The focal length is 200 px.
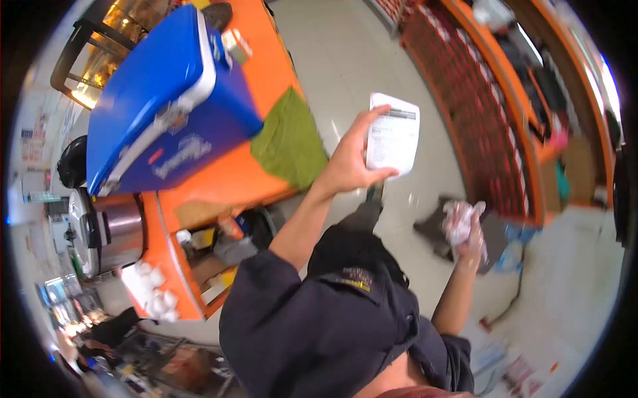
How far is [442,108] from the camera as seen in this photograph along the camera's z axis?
46.09 inches

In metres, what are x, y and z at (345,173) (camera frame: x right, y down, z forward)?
(0.034, -0.033, 0.287)

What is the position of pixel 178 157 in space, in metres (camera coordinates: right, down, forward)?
(-0.364, -0.101, 0.417)

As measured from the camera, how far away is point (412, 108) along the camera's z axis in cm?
26.4

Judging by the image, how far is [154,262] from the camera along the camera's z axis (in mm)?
668

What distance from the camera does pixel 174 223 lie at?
25.02 inches

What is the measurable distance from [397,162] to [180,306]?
1.00m

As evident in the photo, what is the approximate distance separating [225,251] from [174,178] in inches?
21.37

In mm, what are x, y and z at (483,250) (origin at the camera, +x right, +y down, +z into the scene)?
(359, 118, 333)

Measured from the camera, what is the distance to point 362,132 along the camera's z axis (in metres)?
0.27

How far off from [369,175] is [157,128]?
385mm

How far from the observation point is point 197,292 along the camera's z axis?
69.3 cm

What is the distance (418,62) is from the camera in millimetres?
1247

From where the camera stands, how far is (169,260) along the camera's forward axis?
25.69 inches

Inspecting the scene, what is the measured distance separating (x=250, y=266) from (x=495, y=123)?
1.23m

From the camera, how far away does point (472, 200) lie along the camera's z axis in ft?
3.67
